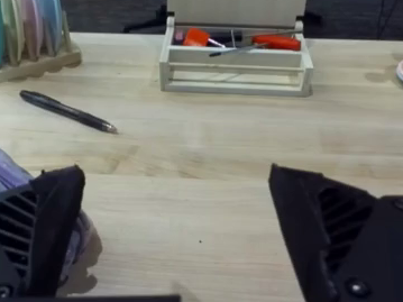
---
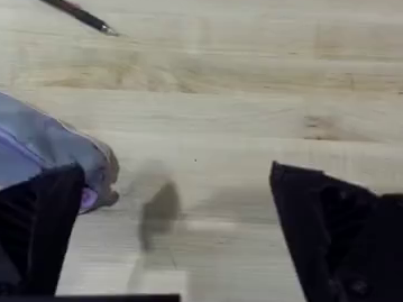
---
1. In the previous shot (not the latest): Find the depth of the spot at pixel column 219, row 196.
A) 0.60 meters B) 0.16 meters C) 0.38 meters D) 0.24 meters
C
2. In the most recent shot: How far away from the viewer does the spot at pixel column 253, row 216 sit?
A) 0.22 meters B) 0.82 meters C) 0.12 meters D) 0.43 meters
D
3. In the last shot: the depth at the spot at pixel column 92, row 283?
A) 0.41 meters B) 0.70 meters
A
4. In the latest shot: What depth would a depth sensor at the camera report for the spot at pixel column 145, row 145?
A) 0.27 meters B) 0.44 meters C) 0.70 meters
B
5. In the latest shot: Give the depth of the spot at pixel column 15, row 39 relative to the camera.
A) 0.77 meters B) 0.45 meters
B
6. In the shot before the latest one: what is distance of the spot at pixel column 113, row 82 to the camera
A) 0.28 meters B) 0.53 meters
B
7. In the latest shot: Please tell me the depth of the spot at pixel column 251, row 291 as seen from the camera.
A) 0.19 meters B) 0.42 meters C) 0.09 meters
B
